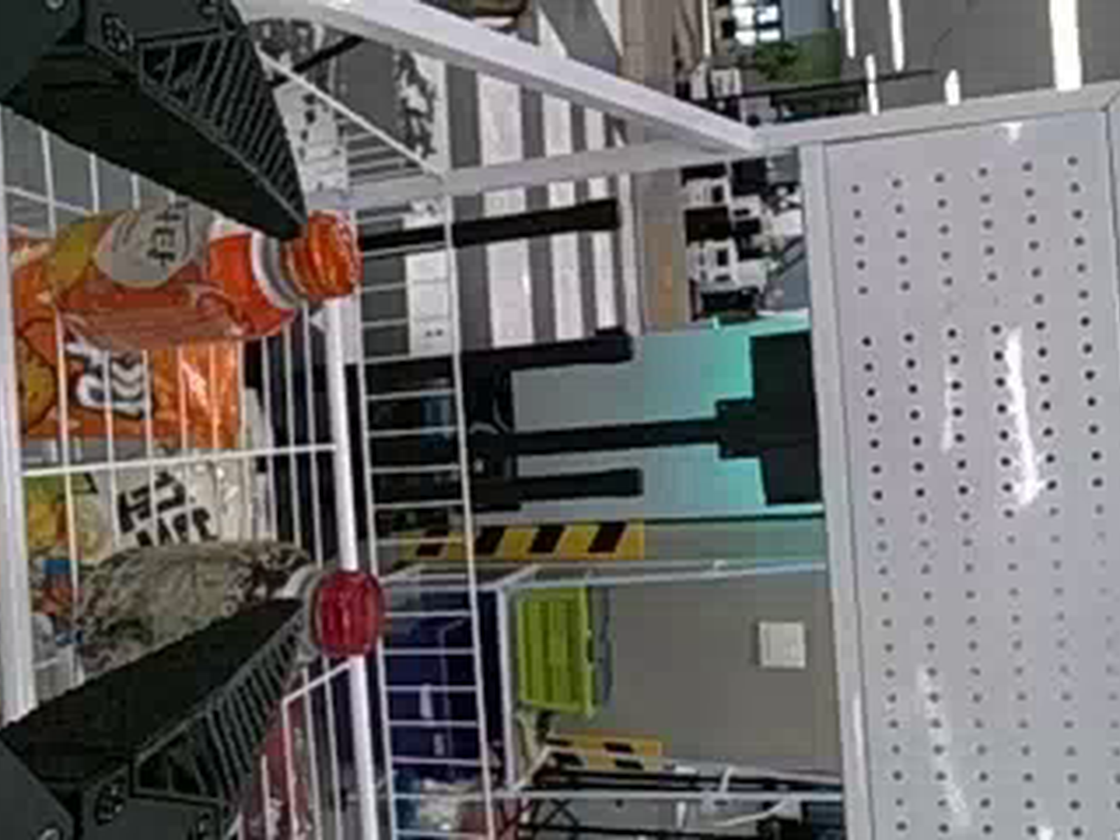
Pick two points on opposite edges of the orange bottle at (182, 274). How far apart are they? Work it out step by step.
Actual size ≈ 13.2 cm
Edges: (52, 289), (358, 255)
Size in the image = √((358 − 52)² + (289 − 255)²) = 308 px
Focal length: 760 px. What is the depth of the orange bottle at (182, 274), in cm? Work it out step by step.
Depth = focal length × actual size ÷ size in the image = 760 × 13.2 ÷ 308 = 32.6 cm
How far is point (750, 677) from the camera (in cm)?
208.4
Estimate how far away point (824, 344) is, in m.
0.479
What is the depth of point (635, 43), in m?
6.412
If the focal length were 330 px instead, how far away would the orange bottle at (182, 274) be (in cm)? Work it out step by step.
Depth = focal length × actual size ÷ size in the image = 330 × 13.2 ÷ 308 = 14.1 cm
